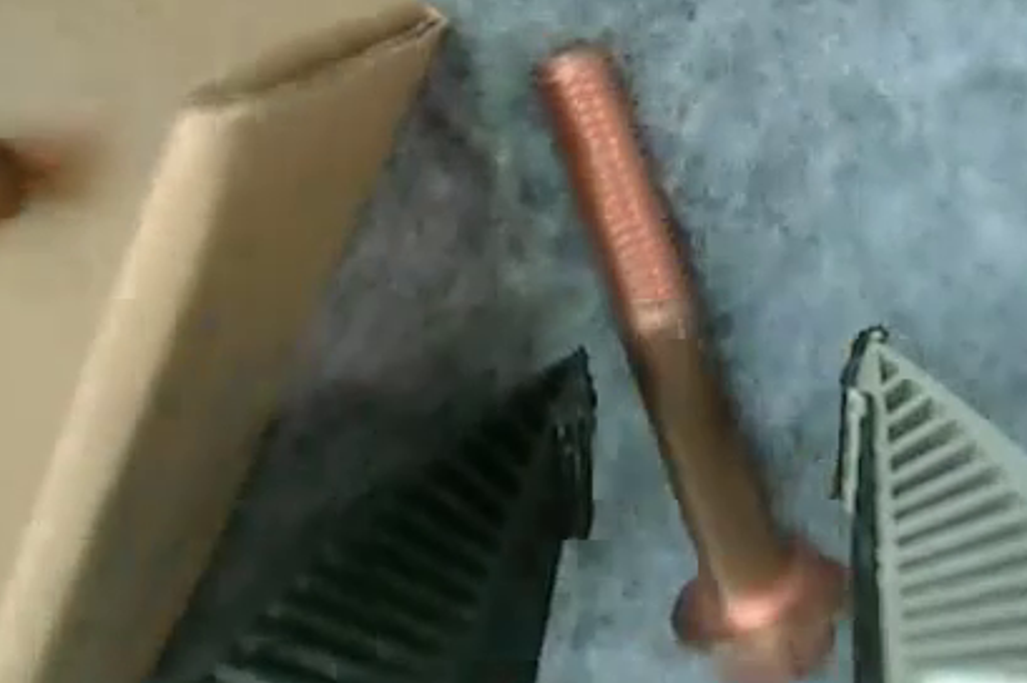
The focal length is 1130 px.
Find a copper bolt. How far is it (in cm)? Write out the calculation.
Position in the image: (636, 247)
Opposite edges: (562, 164), (795, 678)
Size in pixels = √((795 - 562)² + (678 - 164)²) = 564 px
Real size ≈ 7.5 cm
Depth = focal length · real size / size in pixels = 1130 · 7.5 / 564 = 15.0 cm
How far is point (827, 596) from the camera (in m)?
0.15
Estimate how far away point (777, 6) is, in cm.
14.4
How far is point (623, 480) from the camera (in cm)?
16.0
